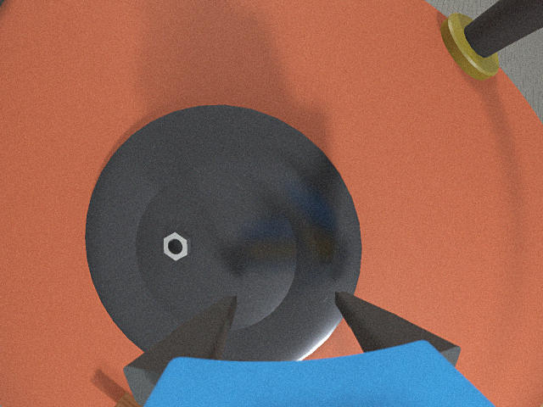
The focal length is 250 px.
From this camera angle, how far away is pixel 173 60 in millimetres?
184

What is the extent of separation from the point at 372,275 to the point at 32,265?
0.369 m

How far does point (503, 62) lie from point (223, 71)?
205.3 centimetres

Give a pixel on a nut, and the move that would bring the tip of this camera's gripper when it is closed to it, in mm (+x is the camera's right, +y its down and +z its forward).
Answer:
(172, 250), offset (-88, -29, 21)

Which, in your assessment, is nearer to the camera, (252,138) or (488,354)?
(252,138)

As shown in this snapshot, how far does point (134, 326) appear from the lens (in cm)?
17.8

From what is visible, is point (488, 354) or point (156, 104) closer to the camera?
point (156, 104)

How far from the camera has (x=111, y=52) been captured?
0.181 m

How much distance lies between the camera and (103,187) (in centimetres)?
17.2

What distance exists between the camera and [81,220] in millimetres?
185

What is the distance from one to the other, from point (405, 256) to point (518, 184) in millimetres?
208

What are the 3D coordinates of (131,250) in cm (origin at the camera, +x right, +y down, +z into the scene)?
(-11.9, 4.0, 18.3)

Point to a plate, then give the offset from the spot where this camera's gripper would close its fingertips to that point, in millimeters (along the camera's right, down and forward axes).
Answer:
(237,228), offset (-36, -47, 28)

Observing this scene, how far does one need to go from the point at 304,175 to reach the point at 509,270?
0.304 meters

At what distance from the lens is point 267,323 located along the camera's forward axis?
0.616ft

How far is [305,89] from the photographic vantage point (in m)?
0.188

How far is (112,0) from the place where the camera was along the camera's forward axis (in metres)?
0.177

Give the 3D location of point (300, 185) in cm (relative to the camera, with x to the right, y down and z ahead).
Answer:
(2.2, -1.3, 18.0)
